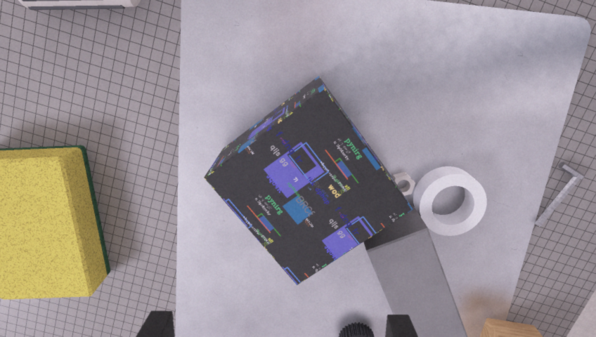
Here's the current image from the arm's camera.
Input: Could you check which is nearer to the camera, the nut seen at x=409, y=185 or the box seen at x=307, y=182?
Output: box
Input: What's the depth of the sponge seen at x=49, y=225 in this frame, in inches? Roughly is fine.
Output: 12
Input: How far is the box seen at x=307, y=182 to the hex key seen at x=562, y=193, in inches? Roughly is fine.
Output: 8
Input: Give the depth of the block seen at x=415, y=276 relative to the camera. Use inches. Roughly is fine.
Output: 12
Input: Taking depth into account, what's the distance between the sponge seen at x=49, y=225 and the block seen at x=415, y=276, in inches? Roughly is fine.
Output: 11
